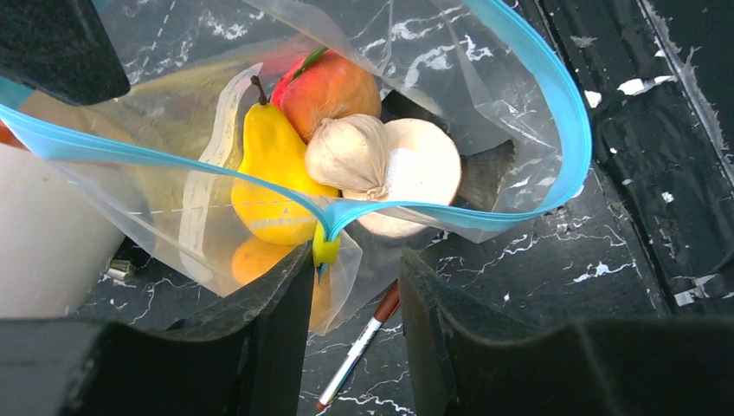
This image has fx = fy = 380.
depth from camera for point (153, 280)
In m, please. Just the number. 0.409
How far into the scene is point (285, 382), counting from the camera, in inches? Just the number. 4.1
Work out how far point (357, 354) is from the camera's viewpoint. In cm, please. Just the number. 33.1
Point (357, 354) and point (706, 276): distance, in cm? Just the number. 27.5
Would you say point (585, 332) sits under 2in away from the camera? yes
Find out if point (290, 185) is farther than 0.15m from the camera yes
